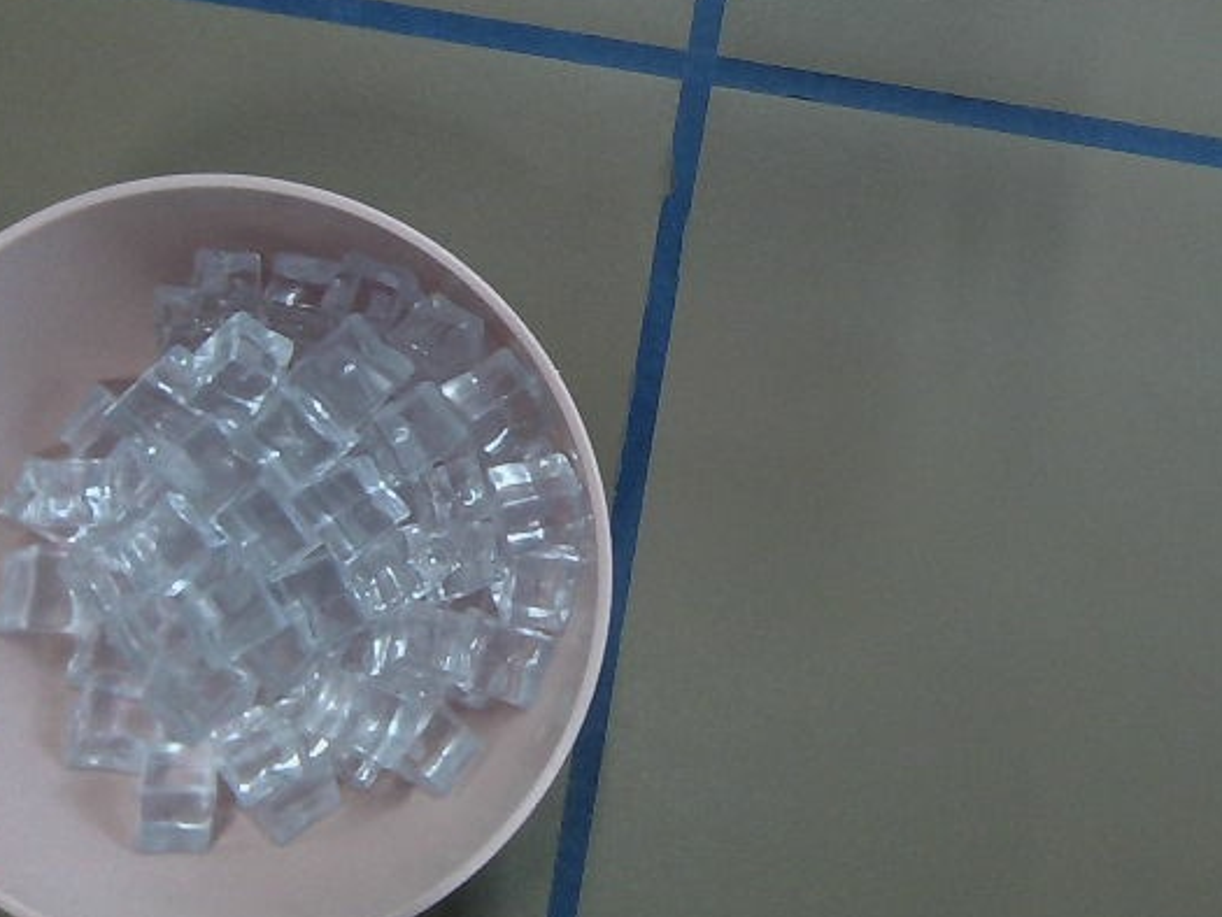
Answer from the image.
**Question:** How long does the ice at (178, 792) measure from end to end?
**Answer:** 30 millimeters

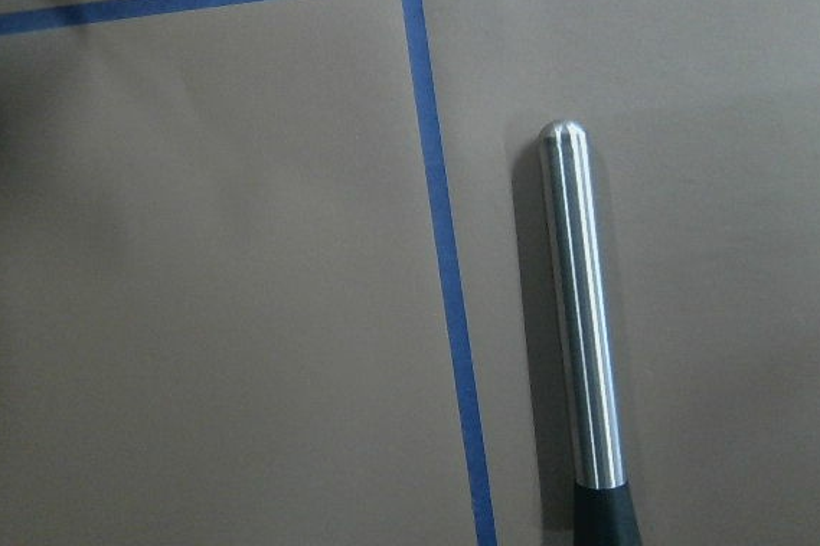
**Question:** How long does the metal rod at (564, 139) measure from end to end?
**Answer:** 174 millimeters

